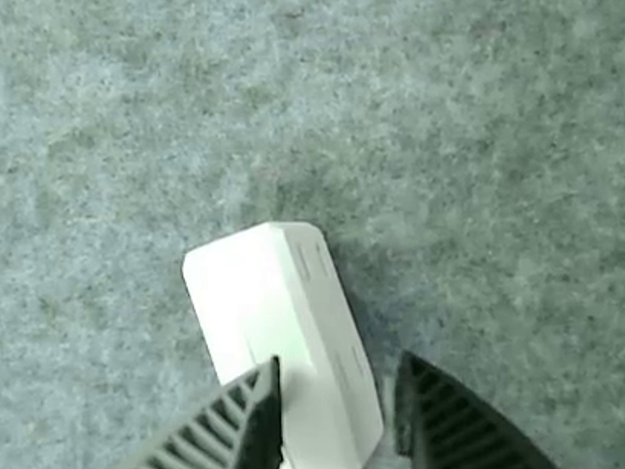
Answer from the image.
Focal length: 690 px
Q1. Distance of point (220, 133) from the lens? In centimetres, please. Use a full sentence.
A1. Point (220, 133) is at a depth of 15.6 cm.

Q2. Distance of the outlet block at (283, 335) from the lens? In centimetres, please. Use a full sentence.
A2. The outlet block at (283, 335) is at a depth of 12.7 cm.

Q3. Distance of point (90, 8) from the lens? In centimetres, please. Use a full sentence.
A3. Point (90, 8) is at a depth of 16.1 cm.

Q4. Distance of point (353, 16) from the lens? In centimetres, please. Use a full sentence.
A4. Point (353, 16) is at a depth of 15.4 cm.

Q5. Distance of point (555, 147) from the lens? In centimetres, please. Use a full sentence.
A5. Point (555, 147) is at a depth of 14.6 cm.

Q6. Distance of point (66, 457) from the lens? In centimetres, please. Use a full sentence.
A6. Point (66, 457) is at a depth of 15.5 cm.

